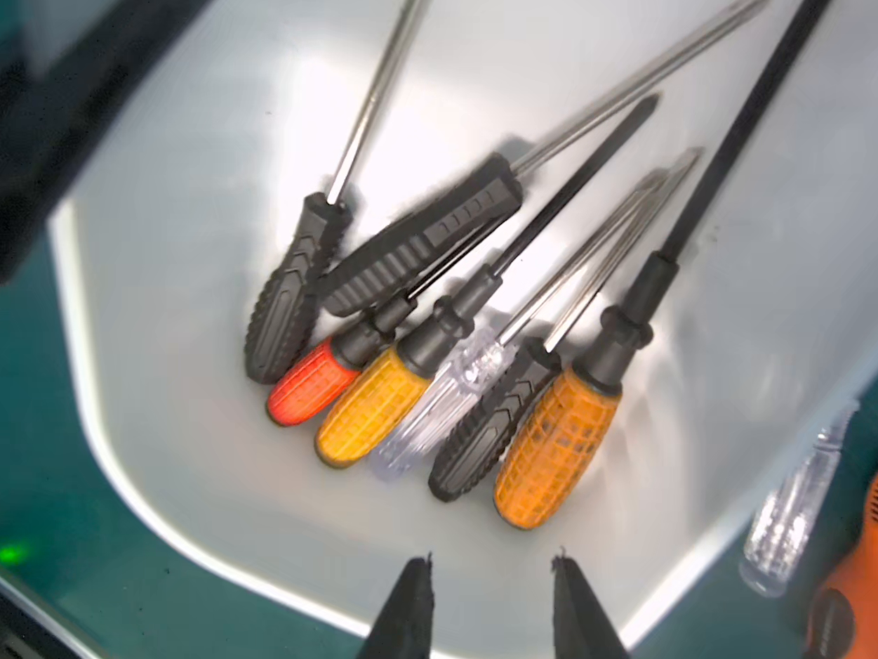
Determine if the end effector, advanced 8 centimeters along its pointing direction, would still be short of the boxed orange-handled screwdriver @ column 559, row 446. Nope
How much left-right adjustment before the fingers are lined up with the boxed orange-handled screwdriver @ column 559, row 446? I'd say 2.1 centimeters to the right.
